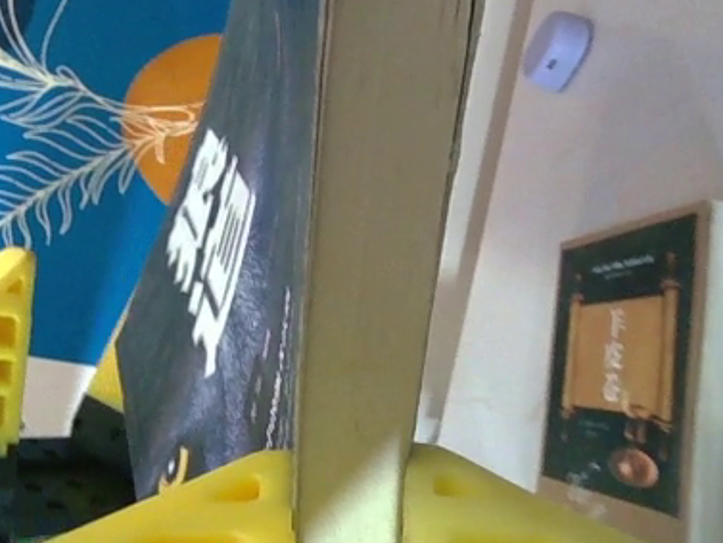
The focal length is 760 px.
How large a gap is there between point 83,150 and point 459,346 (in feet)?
1.19

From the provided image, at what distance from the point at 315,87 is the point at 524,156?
0.55 metres

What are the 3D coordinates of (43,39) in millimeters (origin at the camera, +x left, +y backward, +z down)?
(267, -609, -194)

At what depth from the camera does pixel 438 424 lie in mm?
675

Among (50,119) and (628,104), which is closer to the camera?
(628,104)

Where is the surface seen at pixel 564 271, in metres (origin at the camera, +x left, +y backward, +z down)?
(-0.128, -0.480, 0.000)

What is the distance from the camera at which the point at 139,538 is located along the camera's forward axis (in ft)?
0.23

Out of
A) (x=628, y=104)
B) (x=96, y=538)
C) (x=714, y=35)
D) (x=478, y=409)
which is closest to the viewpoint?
(x=96, y=538)

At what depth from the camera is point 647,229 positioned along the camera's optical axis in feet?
1.32

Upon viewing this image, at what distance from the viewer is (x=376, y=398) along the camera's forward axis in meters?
0.08

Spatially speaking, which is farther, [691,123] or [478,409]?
[478,409]

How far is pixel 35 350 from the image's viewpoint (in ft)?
2.12

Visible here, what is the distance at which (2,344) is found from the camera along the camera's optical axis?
234 mm

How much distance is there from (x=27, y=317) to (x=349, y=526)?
192 millimetres

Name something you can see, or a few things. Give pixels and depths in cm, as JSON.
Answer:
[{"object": "tan scroll-picture book", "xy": [628, 365], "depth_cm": 39.8}]

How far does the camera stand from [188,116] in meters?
0.64

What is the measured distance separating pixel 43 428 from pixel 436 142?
66.4cm

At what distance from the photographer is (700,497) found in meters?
0.34
